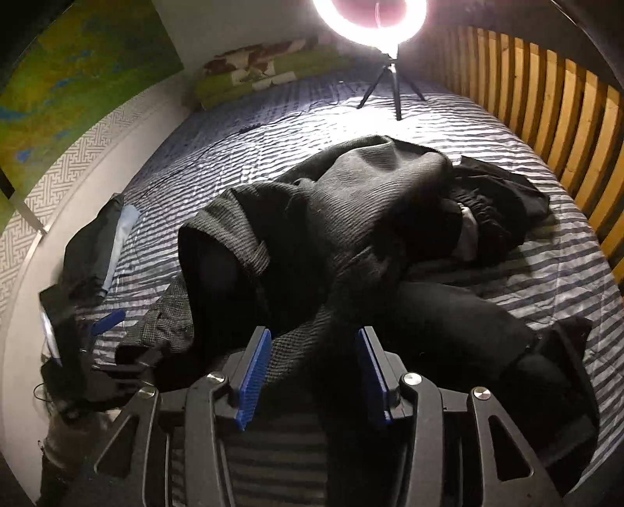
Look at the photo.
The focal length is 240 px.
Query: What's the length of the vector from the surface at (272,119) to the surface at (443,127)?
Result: 51.6 centimetres
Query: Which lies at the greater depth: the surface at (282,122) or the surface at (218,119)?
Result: the surface at (218,119)
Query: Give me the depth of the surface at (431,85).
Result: 58.6 centimetres
